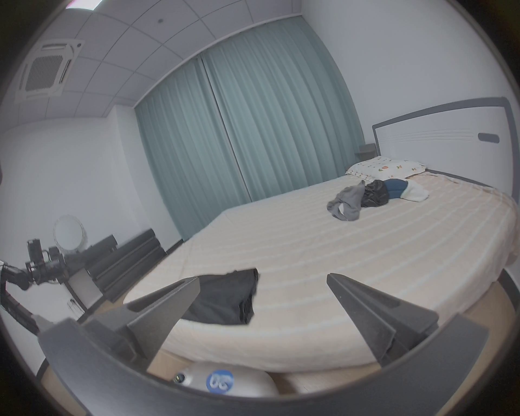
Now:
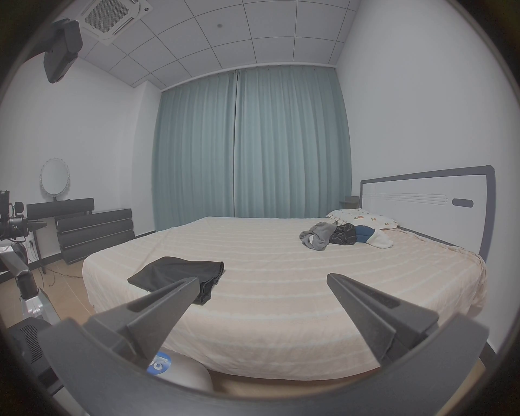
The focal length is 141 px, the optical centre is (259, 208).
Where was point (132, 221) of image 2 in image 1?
[156, 239]
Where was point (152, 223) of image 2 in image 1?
[176, 232]
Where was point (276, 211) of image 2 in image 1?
[291, 182]
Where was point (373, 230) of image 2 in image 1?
[405, 182]
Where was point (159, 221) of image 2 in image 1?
[182, 228]
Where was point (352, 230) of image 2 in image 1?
[382, 188]
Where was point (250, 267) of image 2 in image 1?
[285, 263]
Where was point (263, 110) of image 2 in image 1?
[242, 83]
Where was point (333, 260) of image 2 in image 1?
[373, 231]
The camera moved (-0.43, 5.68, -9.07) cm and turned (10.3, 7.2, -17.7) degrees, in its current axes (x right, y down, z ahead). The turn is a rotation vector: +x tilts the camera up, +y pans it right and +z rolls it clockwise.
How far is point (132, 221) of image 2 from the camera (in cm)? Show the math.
In image 1: (156, 239)
Lens distortion: too large to triangulate
Depth by eye ≈ 179.2 cm
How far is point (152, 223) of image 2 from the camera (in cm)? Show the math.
In image 1: (176, 232)
Lens distortion: too large to triangulate
Depth by eye ≈ 219.4 cm
